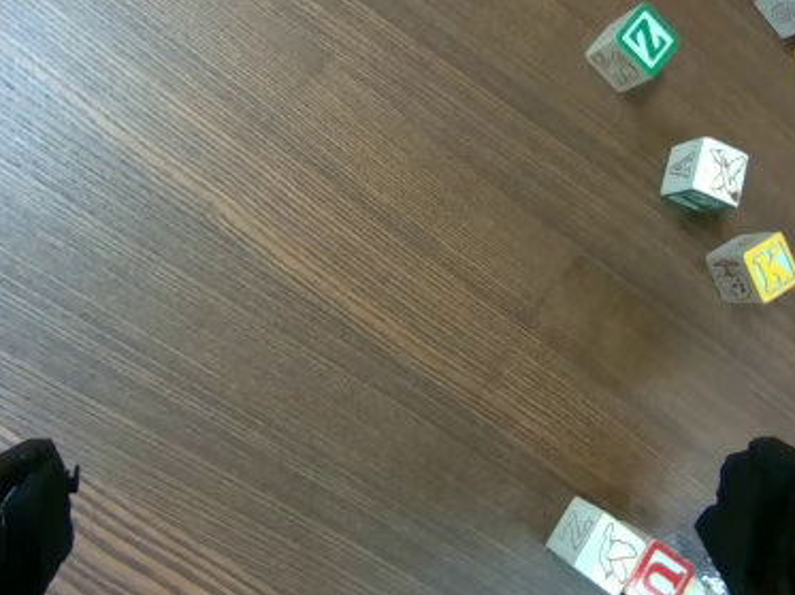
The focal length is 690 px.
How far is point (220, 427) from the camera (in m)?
0.313
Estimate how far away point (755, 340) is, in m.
0.397
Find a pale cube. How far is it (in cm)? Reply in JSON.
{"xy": [706, 169], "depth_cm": 36.3}
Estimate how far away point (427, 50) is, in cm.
35.6
